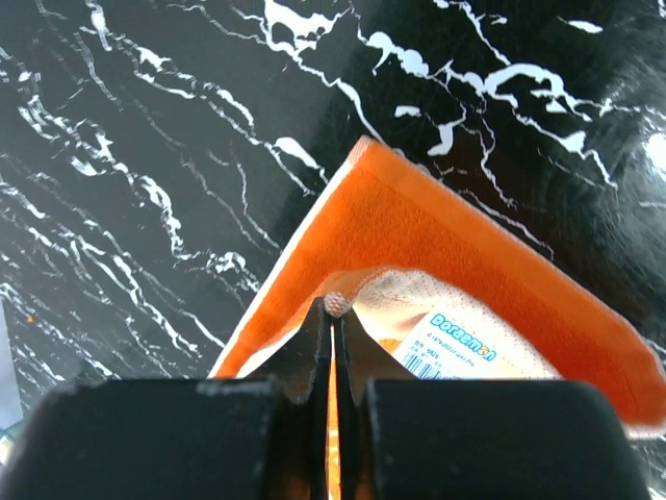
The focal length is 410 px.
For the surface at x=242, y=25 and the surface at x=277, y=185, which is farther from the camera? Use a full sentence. Looking at the surface at x=242, y=25 and the surface at x=277, y=185, the one further back is the surface at x=277, y=185.
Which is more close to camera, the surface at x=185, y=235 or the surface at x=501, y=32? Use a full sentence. For the surface at x=185, y=235 versus the surface at x=501, y=32, closer to the camera is the surface at x=501, y=32.
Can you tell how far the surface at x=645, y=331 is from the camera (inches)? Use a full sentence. In camera coordinates, the surface at x=645, y=331 has a depth of 7.0 inches.
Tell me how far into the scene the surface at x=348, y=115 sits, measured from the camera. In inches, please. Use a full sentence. The surface at x=348, y=115 appears at a camera distance of 7.5 inches.
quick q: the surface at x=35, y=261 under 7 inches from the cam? no
